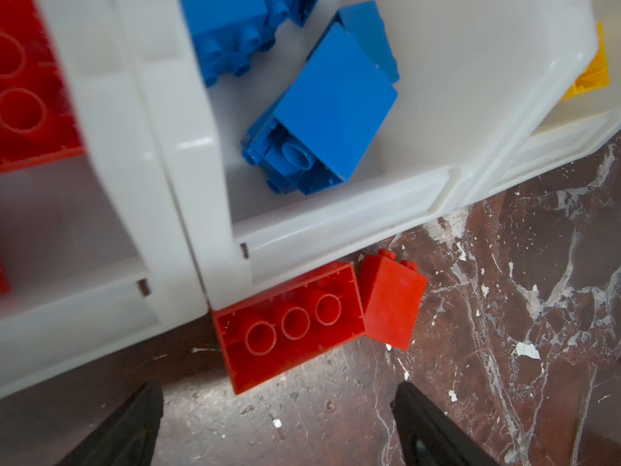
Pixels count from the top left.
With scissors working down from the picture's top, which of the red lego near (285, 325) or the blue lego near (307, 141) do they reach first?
the blue lego

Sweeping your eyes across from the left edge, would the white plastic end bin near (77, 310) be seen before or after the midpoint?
before

